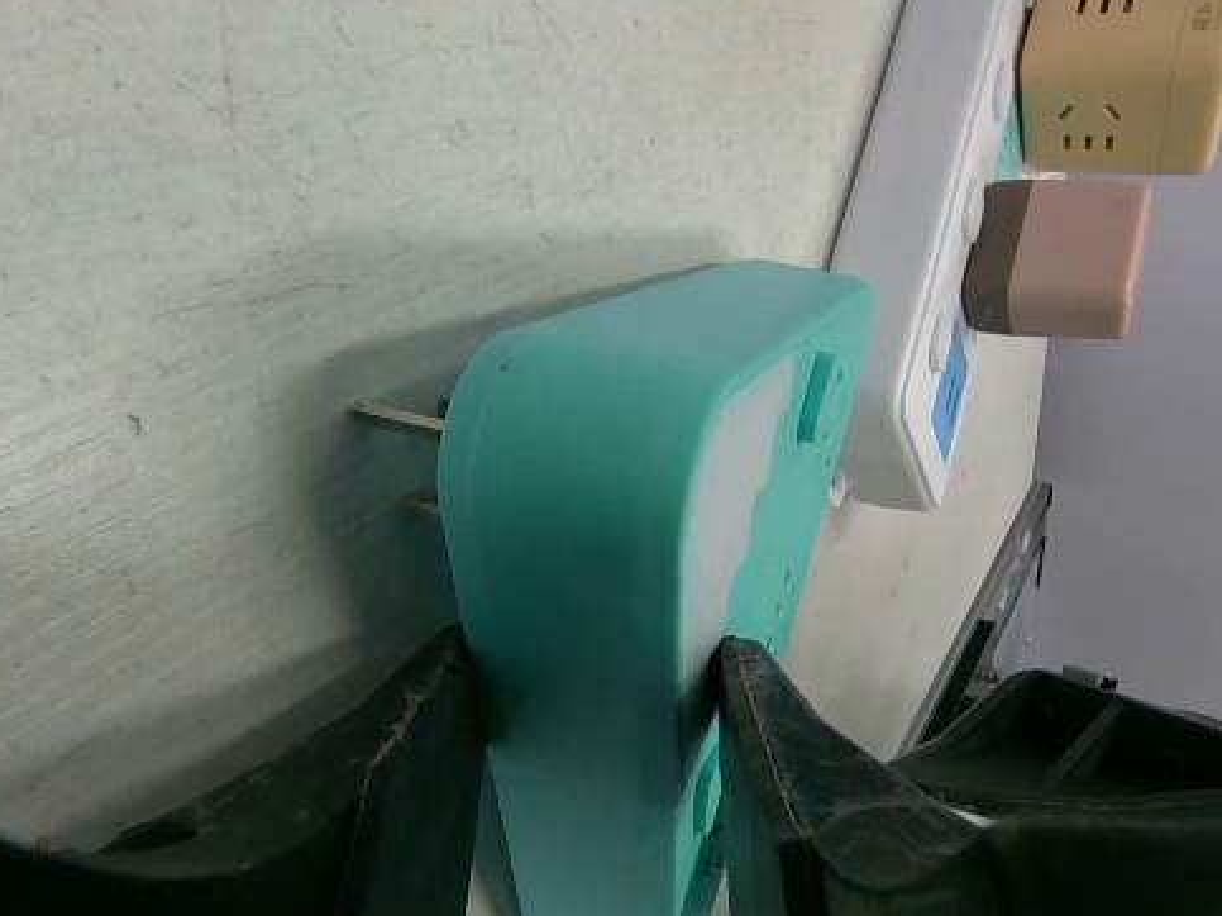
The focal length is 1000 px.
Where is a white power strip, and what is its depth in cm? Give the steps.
Location: (942, 137)
Edge pixels: (853, 192), (981, 222)
Size in pixels = √((981 − 853)² + (222 − 192)²) = 131 px
Physical size ≈ 3.8 cm
Distance from the camera = focal length × physical size ÷ size in pixels = 1000 × 3.8 ÷ 131 = 29.0 cm
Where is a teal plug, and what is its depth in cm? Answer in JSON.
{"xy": [638, 459], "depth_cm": 10.7}
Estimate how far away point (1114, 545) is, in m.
0.77
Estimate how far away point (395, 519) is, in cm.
14.4
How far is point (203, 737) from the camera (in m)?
0.12
